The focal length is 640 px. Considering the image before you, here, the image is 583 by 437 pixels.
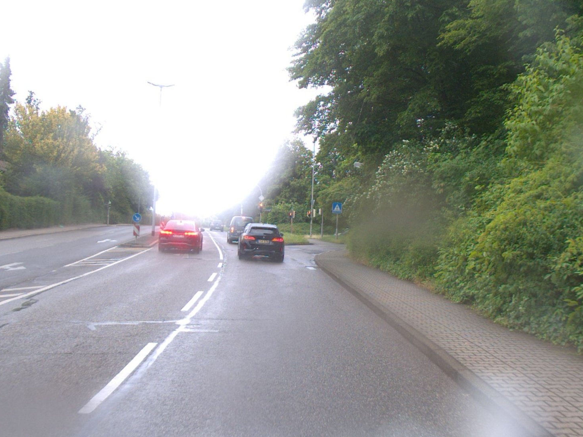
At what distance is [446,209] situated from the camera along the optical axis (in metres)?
20.1

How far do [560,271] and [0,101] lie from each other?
201 ft

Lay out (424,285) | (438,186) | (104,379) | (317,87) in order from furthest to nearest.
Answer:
(317,87)
(438,186)
(424,285)
(104,379)

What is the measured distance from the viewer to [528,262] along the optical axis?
8.90m

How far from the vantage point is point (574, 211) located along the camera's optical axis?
808 centimetres

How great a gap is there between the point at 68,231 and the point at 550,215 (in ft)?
164

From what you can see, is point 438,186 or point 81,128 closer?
point 438,186

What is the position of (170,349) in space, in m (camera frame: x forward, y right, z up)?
(7.89, -1.47, -1.52)

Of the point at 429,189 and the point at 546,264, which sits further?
the point at 429,189

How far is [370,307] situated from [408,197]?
9116mm

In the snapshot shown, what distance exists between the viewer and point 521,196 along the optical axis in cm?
993

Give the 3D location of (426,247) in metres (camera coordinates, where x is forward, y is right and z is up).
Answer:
(16.11, 3.41, -0.71)

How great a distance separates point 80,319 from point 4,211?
112 ft

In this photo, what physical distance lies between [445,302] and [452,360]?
5600mm

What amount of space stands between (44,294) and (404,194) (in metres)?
13.0

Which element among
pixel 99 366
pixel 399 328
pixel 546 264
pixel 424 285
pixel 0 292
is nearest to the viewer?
pixel 99 366

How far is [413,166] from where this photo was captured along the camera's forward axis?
68.1 feet

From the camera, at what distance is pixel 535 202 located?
9.46m

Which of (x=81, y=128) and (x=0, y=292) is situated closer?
(x=0, y=292)

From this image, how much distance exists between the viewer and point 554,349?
7623mm

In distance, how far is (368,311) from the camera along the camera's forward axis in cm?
1164

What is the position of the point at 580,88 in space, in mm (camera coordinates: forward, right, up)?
(11307, 5136, 2197)

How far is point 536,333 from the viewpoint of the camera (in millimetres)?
8479
